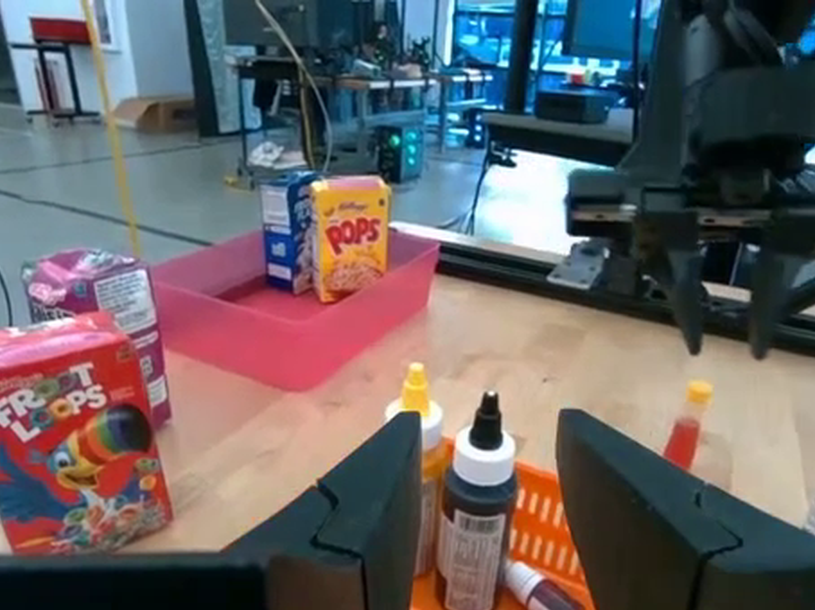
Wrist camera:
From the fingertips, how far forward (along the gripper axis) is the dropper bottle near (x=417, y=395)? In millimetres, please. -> 147 mm
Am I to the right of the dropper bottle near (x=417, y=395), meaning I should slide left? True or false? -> true
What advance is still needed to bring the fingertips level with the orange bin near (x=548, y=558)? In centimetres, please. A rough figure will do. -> 15 cm
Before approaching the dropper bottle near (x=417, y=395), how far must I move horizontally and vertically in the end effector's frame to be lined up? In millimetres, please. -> left by 17 mm; down by 66 mm
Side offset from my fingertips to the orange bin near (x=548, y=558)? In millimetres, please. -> right by 52 mm
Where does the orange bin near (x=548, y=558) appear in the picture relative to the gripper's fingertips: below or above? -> below
